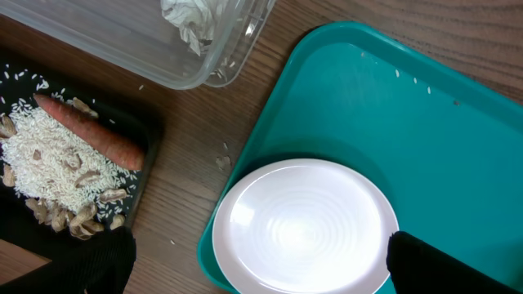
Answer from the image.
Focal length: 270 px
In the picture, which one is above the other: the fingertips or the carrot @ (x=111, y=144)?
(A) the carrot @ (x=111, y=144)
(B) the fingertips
A
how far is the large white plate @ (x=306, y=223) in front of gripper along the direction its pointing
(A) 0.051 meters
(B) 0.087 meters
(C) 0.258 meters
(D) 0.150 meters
D
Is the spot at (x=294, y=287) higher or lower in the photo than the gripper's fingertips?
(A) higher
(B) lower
B
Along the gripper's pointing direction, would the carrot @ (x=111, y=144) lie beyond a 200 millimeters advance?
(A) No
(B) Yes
A
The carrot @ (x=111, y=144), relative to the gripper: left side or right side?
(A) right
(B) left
B
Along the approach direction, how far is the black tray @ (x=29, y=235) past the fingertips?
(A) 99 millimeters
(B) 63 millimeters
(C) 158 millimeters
C
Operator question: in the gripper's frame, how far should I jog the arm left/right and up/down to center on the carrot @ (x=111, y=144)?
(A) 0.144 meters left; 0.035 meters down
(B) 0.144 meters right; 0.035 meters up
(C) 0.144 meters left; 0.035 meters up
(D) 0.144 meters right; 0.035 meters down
A
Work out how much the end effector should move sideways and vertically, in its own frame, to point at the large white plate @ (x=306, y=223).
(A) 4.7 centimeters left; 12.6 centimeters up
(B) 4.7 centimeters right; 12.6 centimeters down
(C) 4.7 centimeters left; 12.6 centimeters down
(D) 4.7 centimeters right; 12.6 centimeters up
B
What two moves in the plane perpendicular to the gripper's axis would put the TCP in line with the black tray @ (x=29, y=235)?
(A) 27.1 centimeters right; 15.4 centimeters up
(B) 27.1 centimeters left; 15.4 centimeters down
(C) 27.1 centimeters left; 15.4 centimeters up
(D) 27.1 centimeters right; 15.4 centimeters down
B
